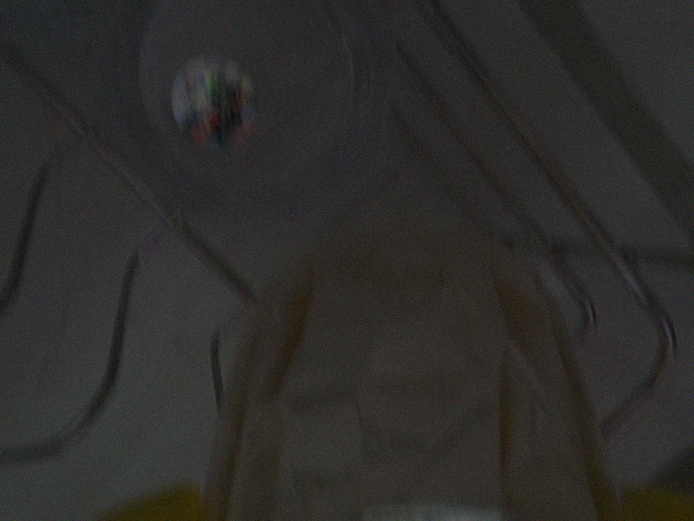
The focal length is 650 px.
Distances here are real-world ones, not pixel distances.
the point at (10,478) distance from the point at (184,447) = 5.5 cm
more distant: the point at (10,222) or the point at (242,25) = the point at (10,222)
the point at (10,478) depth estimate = 21.5 cm
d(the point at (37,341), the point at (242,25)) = 11.6 cm
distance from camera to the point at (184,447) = 21.8 cm
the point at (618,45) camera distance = 20.2 cm
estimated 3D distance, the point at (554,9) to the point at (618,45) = 2.4 cm
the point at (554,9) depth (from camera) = 19.9 cm
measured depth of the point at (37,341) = 20.7 cm
